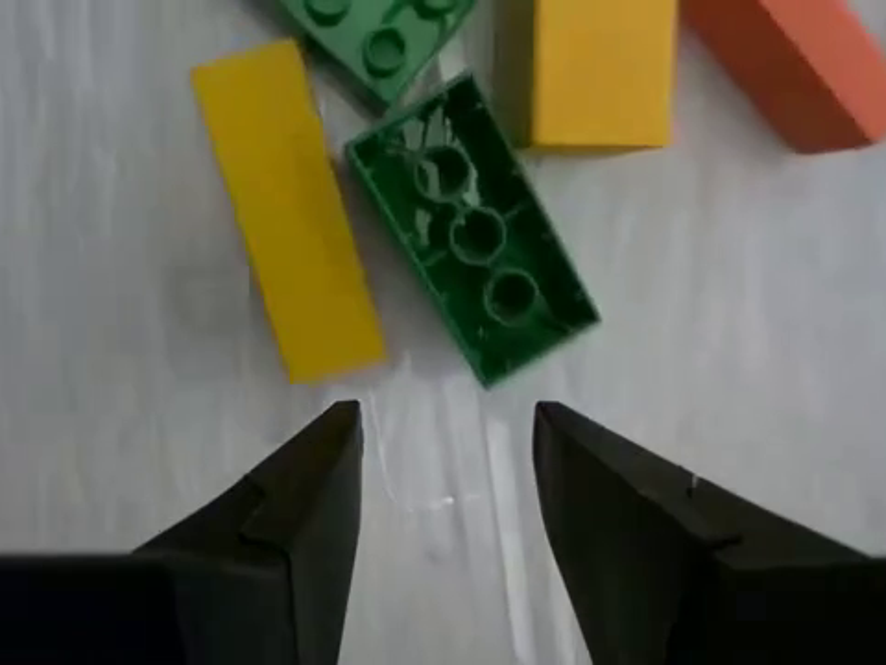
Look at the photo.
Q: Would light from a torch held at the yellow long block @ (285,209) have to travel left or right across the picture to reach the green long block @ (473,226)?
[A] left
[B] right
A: [B]
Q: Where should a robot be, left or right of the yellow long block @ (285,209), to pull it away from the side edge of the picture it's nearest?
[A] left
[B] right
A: [B]
